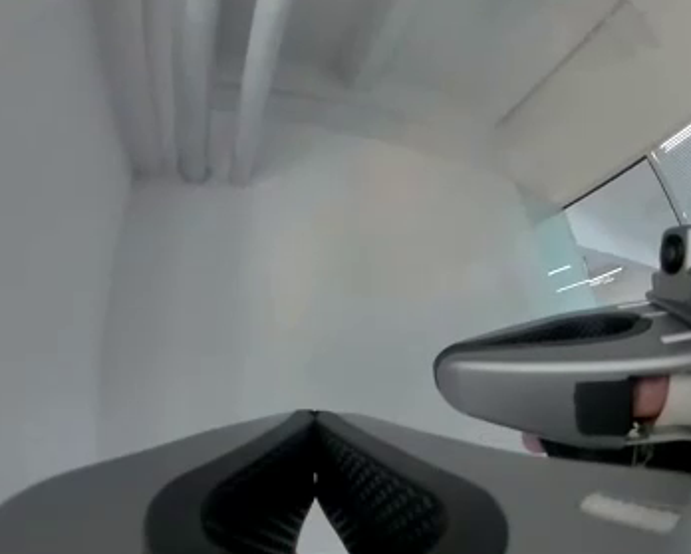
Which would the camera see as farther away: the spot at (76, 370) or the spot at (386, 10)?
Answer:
It's the spot at (386, 10).
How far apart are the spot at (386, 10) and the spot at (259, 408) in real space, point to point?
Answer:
It comes to 2000 millimetres.
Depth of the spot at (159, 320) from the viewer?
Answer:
Depth: 941 millimetres.
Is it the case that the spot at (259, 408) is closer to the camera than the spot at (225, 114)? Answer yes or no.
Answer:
yes
